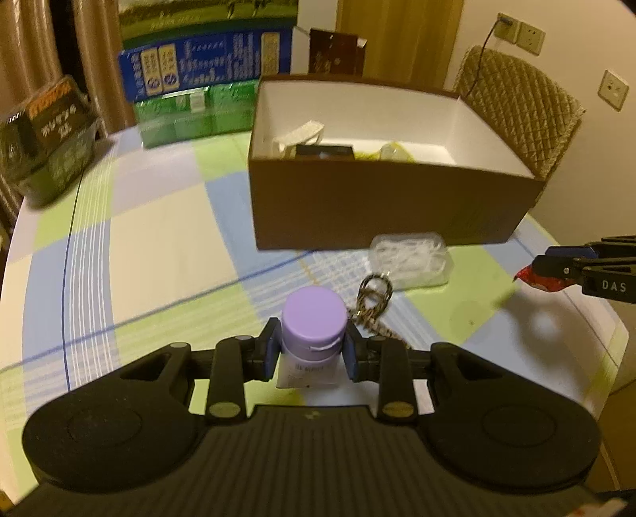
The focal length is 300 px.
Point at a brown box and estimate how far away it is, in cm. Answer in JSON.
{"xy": [467, 189], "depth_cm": 27.6}
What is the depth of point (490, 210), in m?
0.305
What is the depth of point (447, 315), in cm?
28.8
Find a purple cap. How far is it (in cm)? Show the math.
Pixel: (314, 313)
Endpoints: (303, 359), (321, 286)
Span in pixels = sqrt((321 - 303)^2 + (359 - 286)^2) = 75 px
Actual span ≈ 3.2 cm
Depth = focal length * actual span / span in pixels = 300 * 3.2 / 75 = 12.8 cm
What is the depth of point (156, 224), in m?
0.343
